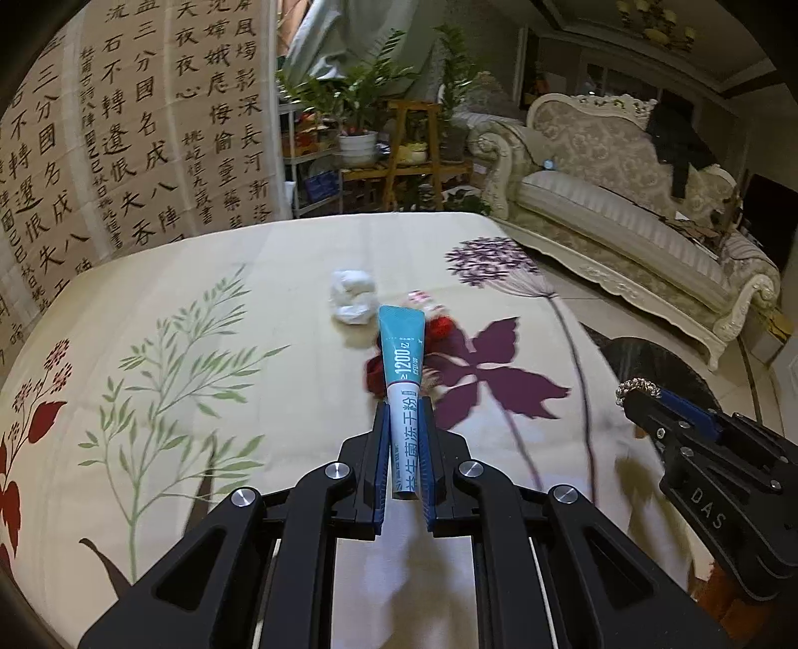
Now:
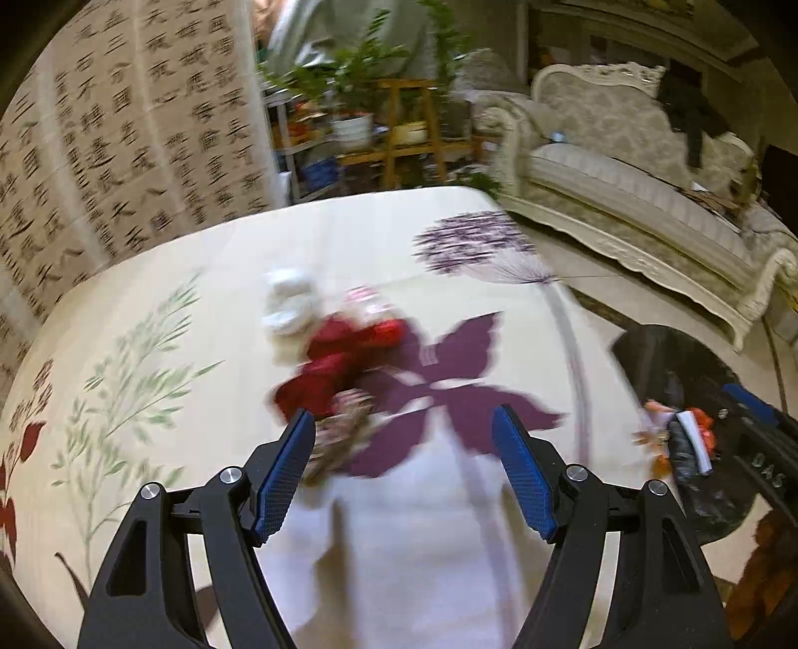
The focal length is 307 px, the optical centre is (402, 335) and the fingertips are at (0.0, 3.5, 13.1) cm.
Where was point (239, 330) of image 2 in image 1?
[301, 319]
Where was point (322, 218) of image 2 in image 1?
[360, 230]
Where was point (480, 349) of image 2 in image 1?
[509, 342]
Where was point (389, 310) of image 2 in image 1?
[442, 310]
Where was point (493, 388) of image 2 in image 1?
[520, 370]
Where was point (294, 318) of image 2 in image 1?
[365, 311]
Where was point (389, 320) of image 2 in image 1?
[443, 317]
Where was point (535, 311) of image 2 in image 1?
[544, 318]
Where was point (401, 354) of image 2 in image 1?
[450, 343]
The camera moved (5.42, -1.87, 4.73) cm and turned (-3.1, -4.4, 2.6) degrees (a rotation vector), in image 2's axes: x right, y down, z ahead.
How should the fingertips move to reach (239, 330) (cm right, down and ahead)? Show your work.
Same point in image 1: (301, 319)
Lens distortion: too large to triangulate
Estimated depth ~ 20.0 cm
Right of the camera ~ -11.8 cm
Down from the camera ~ -0.4 cm
From the fingertips = (right, down, depth) - fingertips = (-11.8, -0.4, 20.0) - (0.0, 3.5, 13.1) = (-11.8, -3.9, 6.9) cm
Would closing now pinch that exact spot? no
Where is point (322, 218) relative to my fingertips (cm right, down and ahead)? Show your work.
Same point in image 1: (360, 230)
Lens distortion: small
Without the rotation = (360, 230) rotated by (3.1, 4.4, -2.6) degrees = (378, 214)
Parallax in x = 378 - 322 = 56 px
Pixels from centre = 378 - 402 = -24 px
Depth = (focal length * move right - pixels from centre * move ahead) / parallax = (307 * 5.42 - (-24) * 4.73) / 56 = (1663.94 - (-113.52)) / 56 = 1777.46 / 56 = 31.7 cm
Right of the camera ~ -9.0 cm
Down from the camera ~ -13.1 cm
From the fingertips = (right, down, depth) - fingertips = (-9.0, -13.1, 31.7) - (0.0, 3.5, 13.1) = (-9.0, -16.6, 18.6) cm
Would closing now pinch that exact spot? no
